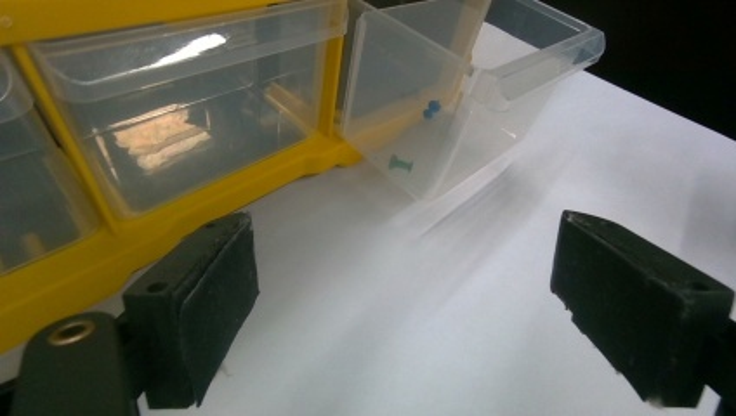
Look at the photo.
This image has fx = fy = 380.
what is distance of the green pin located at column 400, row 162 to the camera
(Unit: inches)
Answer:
7.9
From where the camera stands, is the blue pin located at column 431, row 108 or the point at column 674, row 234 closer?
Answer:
blue pin located at column 431, row 108
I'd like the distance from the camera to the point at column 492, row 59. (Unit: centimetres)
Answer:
25.3
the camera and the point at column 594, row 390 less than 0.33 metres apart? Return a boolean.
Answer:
true
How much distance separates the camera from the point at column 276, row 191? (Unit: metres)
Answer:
0.225
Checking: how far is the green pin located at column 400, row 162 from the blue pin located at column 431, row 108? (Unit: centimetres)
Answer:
3.9
